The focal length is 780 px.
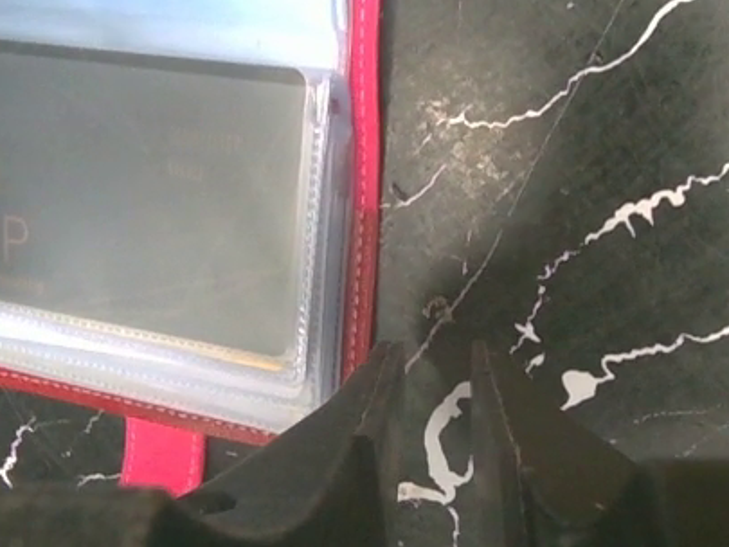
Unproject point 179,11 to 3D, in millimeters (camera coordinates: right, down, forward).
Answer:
(-34, -48, 146)

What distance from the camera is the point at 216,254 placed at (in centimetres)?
15.2

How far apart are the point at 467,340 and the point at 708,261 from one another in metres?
0.05

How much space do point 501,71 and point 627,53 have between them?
23 millimetres

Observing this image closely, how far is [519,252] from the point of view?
0.15 metres

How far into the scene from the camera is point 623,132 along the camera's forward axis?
0.447ft

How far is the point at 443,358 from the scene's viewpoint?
0.16 meters

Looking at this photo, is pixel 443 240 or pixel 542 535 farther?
pixel 443 240

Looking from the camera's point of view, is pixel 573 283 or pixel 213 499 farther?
pixel 573 283

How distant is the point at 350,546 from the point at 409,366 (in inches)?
2.74

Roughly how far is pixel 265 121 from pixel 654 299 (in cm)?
7.9

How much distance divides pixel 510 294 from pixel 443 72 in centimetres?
4.5

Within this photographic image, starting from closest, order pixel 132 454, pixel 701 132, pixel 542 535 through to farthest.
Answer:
pixel 542 535, pixel 701 132, pixel 132 454

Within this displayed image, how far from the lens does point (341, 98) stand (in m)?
0.14

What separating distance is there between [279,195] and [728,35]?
8.3cm

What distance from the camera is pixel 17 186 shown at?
16.5 centimetres

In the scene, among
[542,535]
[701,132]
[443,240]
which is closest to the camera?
[542,535]

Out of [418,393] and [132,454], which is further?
[132,454]

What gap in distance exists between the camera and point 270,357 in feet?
0.50

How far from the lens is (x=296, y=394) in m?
0.16

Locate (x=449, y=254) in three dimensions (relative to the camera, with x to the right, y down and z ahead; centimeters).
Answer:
(1.7, -0.4, 15.6)

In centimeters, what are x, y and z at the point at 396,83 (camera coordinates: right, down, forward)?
(0.7, -3.6, 14.9)

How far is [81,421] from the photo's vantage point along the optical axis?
0.21 m
